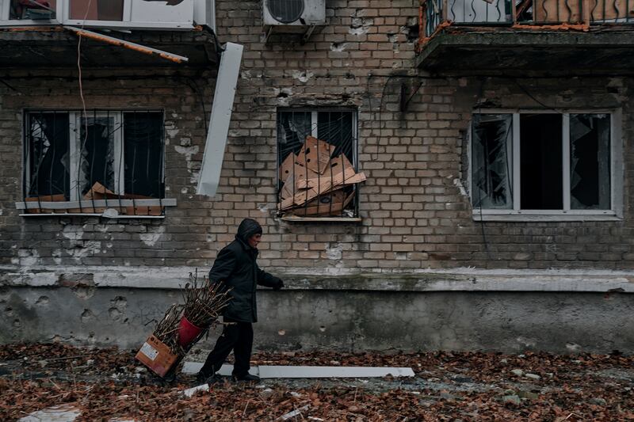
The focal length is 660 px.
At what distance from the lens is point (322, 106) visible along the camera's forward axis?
24.8ft

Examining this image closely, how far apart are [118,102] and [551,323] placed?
17.9 feet

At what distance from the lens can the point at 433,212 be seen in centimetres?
749

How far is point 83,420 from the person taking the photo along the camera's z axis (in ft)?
16.6

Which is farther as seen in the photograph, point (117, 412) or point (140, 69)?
point (140, 69)

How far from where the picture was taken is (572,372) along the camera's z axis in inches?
269

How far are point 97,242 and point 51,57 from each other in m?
2.07

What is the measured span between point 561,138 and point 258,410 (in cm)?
471

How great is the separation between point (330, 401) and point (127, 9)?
4.29 metres

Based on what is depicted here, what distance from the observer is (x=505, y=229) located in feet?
24.6

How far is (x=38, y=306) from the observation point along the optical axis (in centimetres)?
738

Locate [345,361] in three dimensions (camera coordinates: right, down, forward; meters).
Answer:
(0.31, 1.62, 7.12)

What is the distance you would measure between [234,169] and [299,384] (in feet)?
8.36

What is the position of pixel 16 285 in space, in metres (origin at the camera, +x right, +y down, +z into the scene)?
(-3.32, 0.82, 7.32)

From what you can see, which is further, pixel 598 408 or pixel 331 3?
pixel 331 3

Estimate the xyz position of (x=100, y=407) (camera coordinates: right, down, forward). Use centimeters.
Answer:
(-174, 158, 534)

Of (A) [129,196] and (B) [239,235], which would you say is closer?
(B) [239,235]

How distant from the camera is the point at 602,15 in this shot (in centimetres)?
704

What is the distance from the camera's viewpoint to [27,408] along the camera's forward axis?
5301 millimetres

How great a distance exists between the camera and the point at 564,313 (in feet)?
24.3

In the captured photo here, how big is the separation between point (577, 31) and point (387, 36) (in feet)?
6.54
